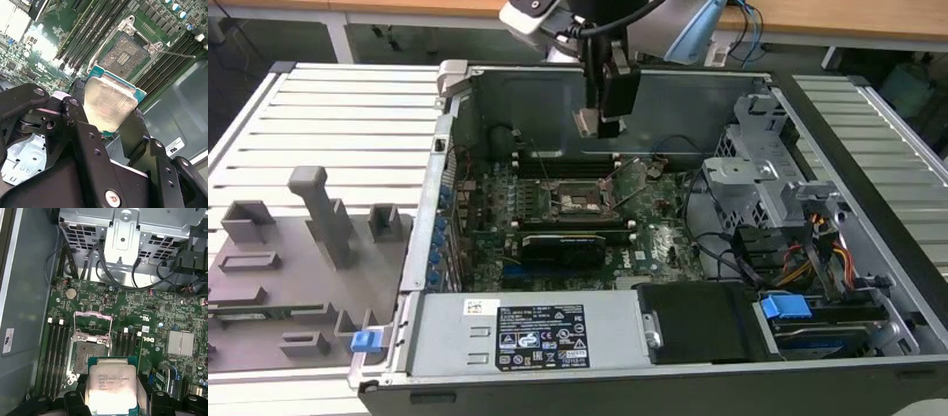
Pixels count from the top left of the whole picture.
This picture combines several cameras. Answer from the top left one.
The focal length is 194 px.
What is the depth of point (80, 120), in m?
0.098
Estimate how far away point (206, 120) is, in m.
0.226
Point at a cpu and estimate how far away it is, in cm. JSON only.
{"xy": [108, 104], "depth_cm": 14.7}
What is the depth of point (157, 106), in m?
0.318
